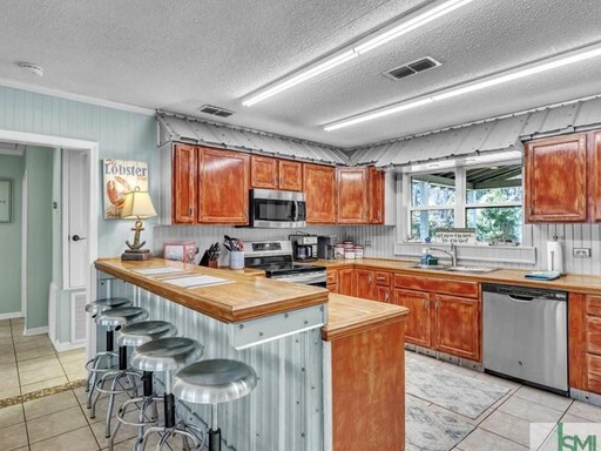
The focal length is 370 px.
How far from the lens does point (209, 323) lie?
2.41 metres

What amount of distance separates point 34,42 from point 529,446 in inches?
164

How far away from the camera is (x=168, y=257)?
3722mm

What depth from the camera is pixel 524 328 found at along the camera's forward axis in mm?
3480

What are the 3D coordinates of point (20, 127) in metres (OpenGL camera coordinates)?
(-2.35, 0.82, -2.94)

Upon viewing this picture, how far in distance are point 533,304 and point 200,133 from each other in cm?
356

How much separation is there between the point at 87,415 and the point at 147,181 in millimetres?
2127

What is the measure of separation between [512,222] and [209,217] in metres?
3.42

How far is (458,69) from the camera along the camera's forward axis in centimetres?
287

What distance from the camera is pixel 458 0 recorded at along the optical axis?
6.35 feet

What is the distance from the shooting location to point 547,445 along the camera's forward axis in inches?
101

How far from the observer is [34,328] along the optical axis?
4678 mm

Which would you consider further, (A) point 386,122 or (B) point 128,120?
(A) point 386,122

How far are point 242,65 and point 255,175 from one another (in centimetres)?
175

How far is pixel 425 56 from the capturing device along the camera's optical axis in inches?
104

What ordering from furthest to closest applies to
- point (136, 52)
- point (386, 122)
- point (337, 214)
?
1. point (337, 214)
2. point (386, 122)
3. point (136, 52)

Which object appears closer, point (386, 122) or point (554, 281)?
point (554, 281)

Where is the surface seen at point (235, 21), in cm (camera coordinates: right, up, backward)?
(-39, 119, -214)

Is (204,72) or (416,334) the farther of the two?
(416,334)

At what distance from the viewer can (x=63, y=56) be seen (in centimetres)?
250

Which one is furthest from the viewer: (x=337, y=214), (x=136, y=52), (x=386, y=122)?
(x=337, y=214)

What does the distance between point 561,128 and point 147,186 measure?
3976mm

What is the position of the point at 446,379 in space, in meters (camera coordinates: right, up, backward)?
(1.35, -1.44, -3.58)
